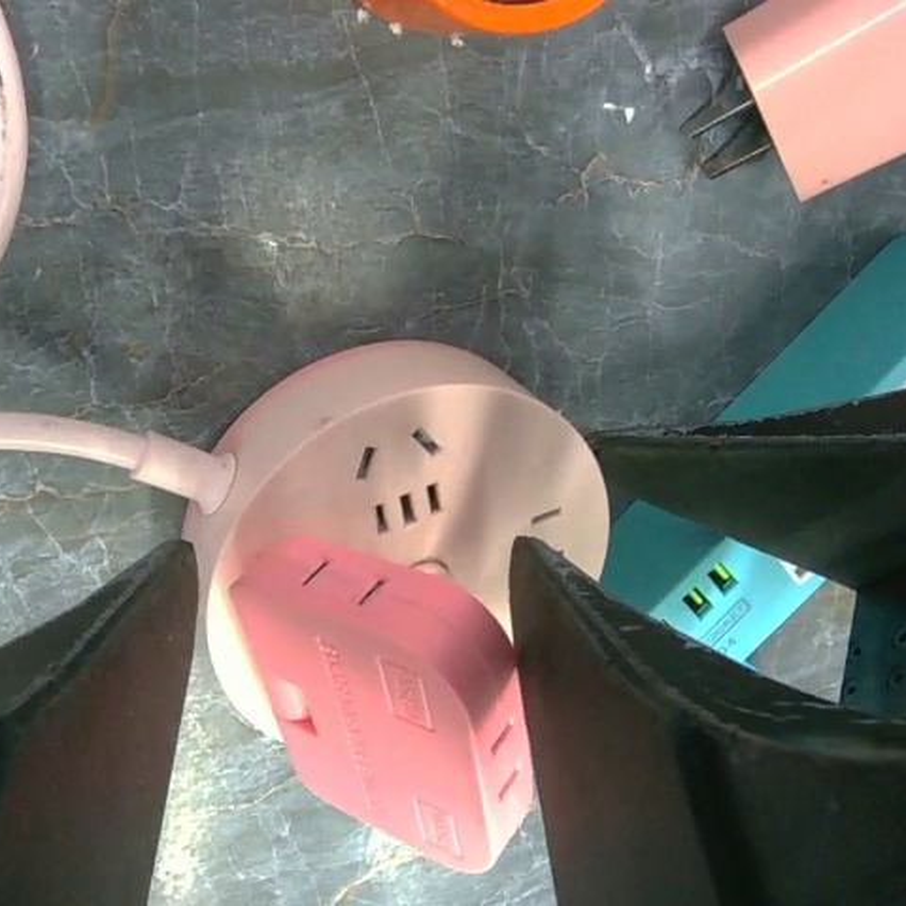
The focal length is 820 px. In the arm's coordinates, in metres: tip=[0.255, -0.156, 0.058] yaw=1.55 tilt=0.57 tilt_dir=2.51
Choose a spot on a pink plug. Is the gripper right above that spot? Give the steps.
Pink plug: pixel (384, 655)
Where the gripper would land: (349, 557)
Gap right in the image ≈ -0.002 m
Gap up in the image ≈ -0.006 m
Image right, in the arm's axes = (cos(yaw), sin(yaw)) = (cos(1.55), sin(1.55)) = (0.021, 1.000)
Image up, in the arm's axes = (-sin(yaw), cos(yaw)) = (-1.000, 0.021)
Move = gap right × image right + gap up × image up = -0.002 × (0.021, 1.000) + (-0.006) × (-1.000, 0.021) = (0.006, -0.002) m
New position = tip + move = (0.255, -0.156) + (0.006, -0.002) = (0.261, -0.158) m
Length of the move = √(0.006² + (-0.002)²) = 0.006 m
Lined up (within 0.02 m)? 0.006 < 0.02, so yes
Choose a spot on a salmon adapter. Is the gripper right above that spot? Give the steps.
Salmon adapter: pixel (410, 463)
Where the gripper would land: (349, 557)
Gap right in the image ≈ 0.021 m
Gap up in the image ≈ 0.007 m
Image right, in the arm's axes = (cos(yaw), sin(yaw)) = (cos(1.55), sin(1.55)) = (0.021, 1.000)
Image up, in the arm's axes = (-sin(yaw), cos(yaw)) = (-1.000, 0.021)
Move = gap right × image right + gap up × image up = 0.021 × (0.021, 1.000) + 0.007 × (-1.000, 0.021) = (-0.007, 0.021) m
New position = tip + move = (0.255, -0.156) + (-0.007, 0.021) = (0.248, -0.135) m
Length of the move = √((-0.007)² + 0.021²) = 0.022 m
Lined up (within 0.02 m)? 0.022 ≥ 0.02, so no
